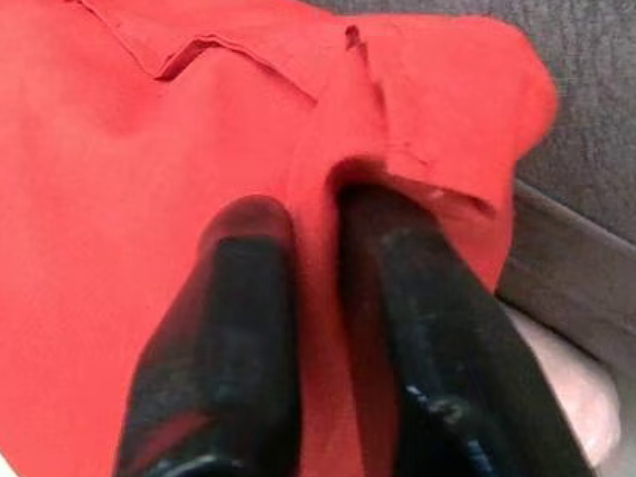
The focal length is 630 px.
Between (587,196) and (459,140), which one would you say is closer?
(459,140)

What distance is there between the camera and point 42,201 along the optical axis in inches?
5.65

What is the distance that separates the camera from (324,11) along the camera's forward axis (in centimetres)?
16.5

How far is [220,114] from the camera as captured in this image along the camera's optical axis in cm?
12.8

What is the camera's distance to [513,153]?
10.7cm

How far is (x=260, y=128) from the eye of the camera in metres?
0.124

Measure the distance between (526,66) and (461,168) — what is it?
0.050 meters

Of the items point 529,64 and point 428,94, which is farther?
point 529,64

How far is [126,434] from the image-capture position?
6.2cm

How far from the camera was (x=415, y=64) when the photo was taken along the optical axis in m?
0.113

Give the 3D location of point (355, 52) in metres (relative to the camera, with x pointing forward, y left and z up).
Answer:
(0.123, -0.007, 0.036)

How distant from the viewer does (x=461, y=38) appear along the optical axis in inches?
5.03

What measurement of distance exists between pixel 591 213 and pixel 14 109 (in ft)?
0.475

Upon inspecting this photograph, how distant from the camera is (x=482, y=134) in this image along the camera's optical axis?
3.99 inches

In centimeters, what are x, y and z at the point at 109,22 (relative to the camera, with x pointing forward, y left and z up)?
(17.4, 6.0, 6.2)

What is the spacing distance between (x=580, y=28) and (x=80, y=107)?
0.366ft

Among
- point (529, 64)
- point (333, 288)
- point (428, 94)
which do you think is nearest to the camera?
point (333, 288)

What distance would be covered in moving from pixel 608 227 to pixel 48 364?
0.136 m

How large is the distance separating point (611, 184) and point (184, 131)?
3.74 inches

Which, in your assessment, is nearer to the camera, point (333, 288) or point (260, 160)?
point (333, 288)

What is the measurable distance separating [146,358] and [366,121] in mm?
47

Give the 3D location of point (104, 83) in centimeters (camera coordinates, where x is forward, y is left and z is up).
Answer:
(15.1, 5.3, 3.9)

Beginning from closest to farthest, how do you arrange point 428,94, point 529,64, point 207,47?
point 428,94 < point 529,64 < point 207,47
